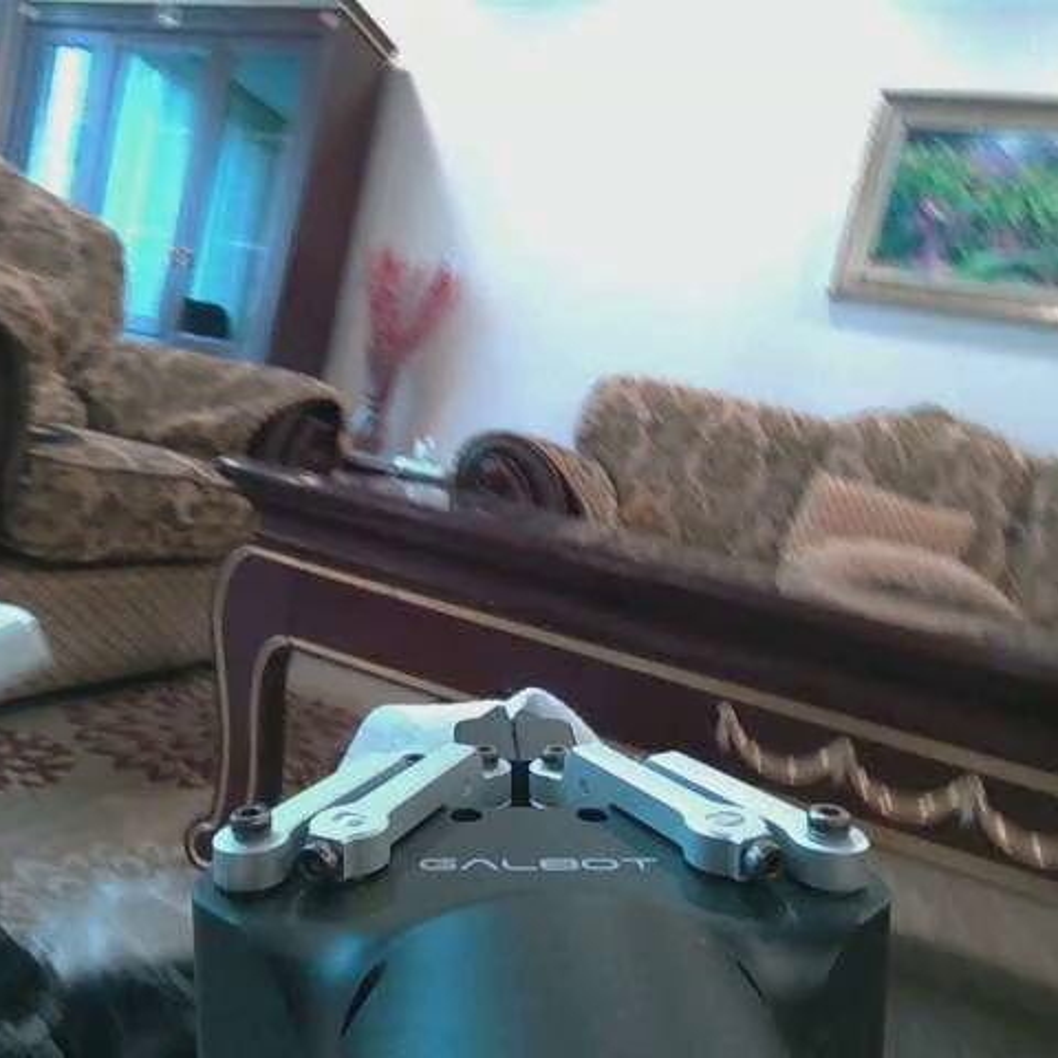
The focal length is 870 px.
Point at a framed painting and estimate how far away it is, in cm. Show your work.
Pixel: (997, 203)
Opposite edges: (986, 314), (1016, 98)
Span in pixels = sqrt((1016 - 986)^2 + (314 - 98)^2) = 218 px
Actual span ≈ 65.6 cm
Depth = focal length * actual span / span in pixels = 870 * 65.6 / 218 = 261.8 cm
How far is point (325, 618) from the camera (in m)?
1.019
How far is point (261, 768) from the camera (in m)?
1.070
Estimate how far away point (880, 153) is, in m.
2.749
